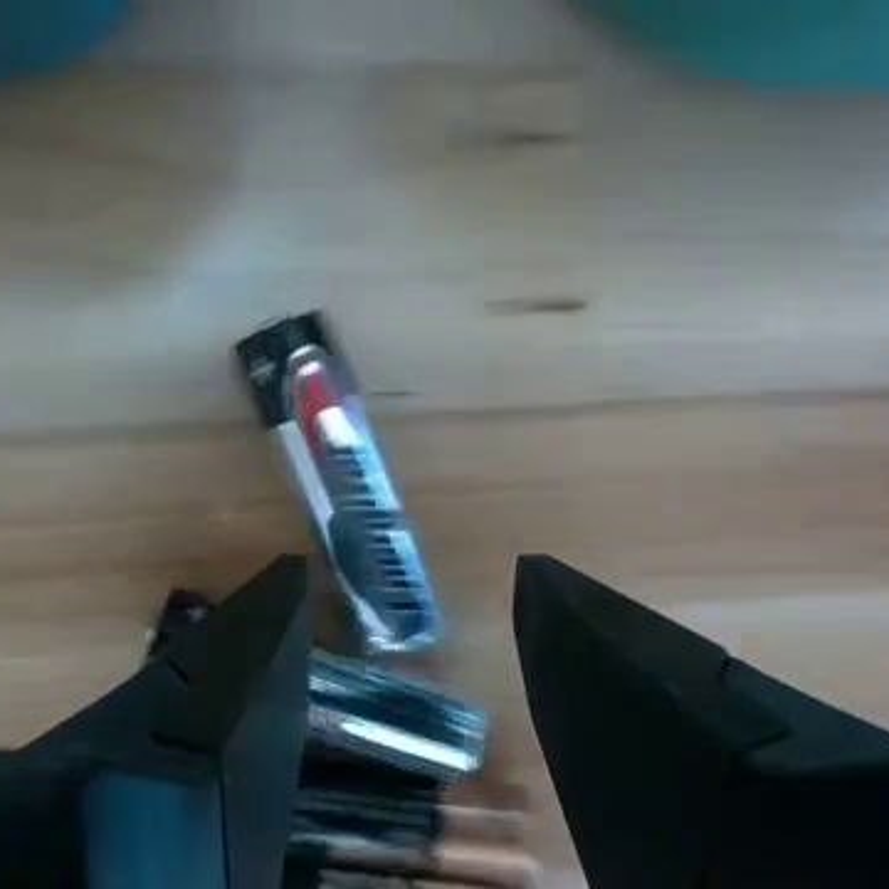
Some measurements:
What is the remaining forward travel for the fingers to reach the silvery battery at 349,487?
approximately 0.9 cm
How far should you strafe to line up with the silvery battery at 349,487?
left: 0.8 cm
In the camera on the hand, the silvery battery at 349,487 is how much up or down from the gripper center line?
up: 1.2 cm
